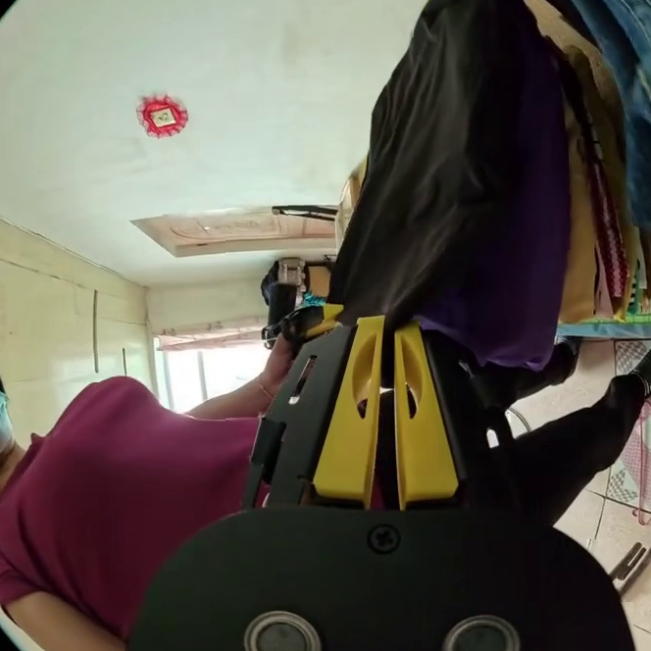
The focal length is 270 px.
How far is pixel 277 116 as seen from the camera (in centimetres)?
109.7

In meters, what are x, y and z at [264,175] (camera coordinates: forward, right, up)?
(1.607, -0.425, 0.940)

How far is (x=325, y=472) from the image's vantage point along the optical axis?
0.209 ft

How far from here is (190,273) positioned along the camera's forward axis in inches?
142.14

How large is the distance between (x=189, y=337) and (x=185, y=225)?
2033 millimetres

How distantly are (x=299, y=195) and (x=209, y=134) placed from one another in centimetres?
85.1

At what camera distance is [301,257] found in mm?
3397

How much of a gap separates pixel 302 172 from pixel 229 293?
273.7 centimetres

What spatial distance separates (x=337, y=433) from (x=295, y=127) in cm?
152.2

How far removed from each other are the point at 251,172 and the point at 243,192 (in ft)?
0.906

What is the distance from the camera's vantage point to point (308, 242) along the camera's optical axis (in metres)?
3.083

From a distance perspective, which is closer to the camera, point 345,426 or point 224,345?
point 345,426

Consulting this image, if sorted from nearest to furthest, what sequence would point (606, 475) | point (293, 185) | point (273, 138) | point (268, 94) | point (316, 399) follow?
1. point (316, 399)
2. point (606, 475)
3. point (268, 94)
4. point (273, 138)
5. point (293, 185)

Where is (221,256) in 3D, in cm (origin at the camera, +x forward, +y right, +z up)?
(313.6, -125.3, 79.6)

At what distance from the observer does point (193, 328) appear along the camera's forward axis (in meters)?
3.957

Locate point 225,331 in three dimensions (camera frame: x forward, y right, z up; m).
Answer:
(3.975, -1.483, -0.091)

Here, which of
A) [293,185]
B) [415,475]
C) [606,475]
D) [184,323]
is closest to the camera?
[415,475]

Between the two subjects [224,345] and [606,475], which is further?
[224,345]

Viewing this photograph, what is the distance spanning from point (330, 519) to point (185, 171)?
1915 millimetres

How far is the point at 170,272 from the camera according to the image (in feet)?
11.465

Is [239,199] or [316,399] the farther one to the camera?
[239,199]

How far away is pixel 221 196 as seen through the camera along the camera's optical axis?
1824 millimetres

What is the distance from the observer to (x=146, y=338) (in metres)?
3.903
